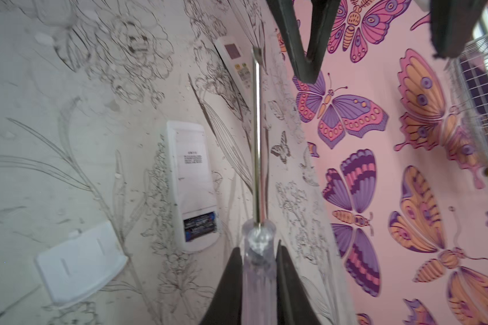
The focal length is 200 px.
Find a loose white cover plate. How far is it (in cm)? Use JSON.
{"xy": [78, 263], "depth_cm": 15.4}
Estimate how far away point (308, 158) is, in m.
0.557
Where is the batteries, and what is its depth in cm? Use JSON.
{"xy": [200, 222], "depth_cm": 22.9}
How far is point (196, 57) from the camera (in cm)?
31.8
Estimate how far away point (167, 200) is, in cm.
22.4
